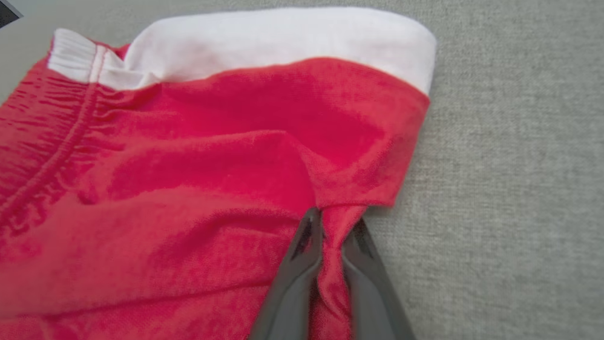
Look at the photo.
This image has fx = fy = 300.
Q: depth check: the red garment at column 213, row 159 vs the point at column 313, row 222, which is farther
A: red garment at column 213, row 159
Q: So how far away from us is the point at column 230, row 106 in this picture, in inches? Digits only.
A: 4.6
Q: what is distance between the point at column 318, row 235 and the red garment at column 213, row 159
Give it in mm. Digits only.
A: 53
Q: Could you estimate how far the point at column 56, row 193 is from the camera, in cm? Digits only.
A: 12.1
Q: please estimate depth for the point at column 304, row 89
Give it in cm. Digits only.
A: 9.9
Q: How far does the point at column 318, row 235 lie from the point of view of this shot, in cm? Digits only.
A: 8.5
